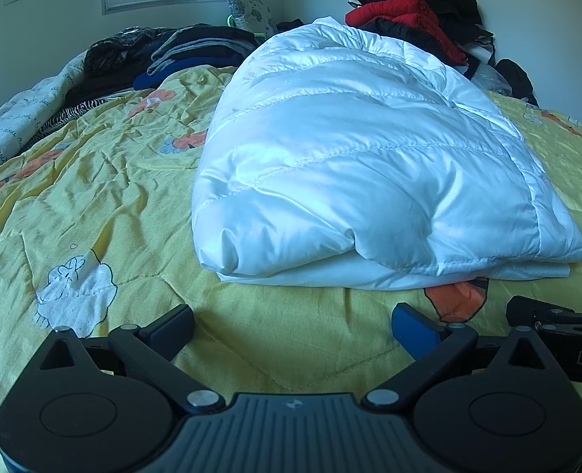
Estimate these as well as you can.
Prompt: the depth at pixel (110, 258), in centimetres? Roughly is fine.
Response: Approximately 15 centimetres.

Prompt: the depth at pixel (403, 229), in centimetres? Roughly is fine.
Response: Approximately 11 centimetres.

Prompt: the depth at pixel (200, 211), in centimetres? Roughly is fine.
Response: Approximately 12 centimetres.

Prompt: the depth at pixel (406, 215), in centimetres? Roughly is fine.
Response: Approximately 11 centimetres.

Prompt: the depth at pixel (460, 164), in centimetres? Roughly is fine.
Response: Approximately 11 centimetres.

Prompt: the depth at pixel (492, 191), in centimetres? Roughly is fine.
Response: Approximately 11 centimetres.

